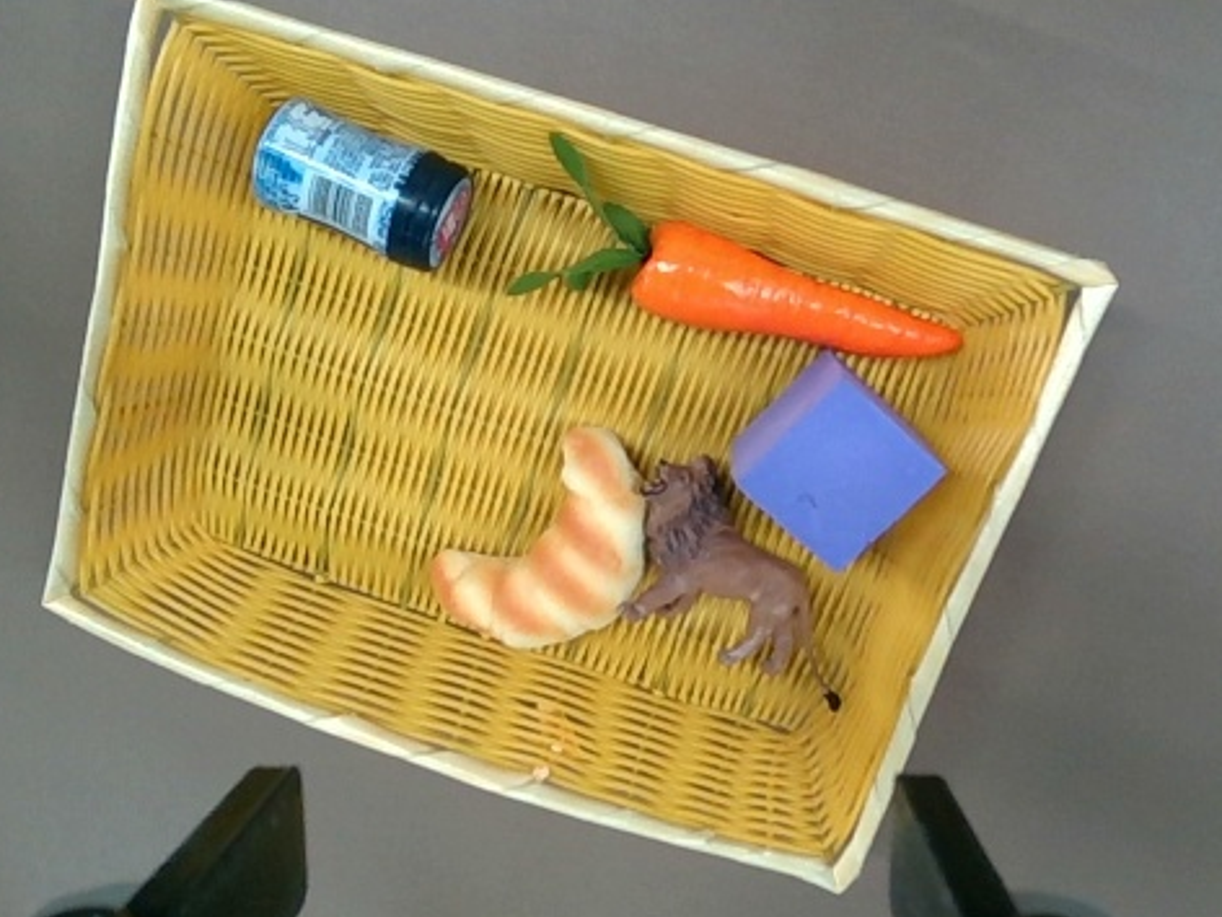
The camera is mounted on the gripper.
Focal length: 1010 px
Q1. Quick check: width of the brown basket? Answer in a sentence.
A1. My estimate is 37.9 cm.

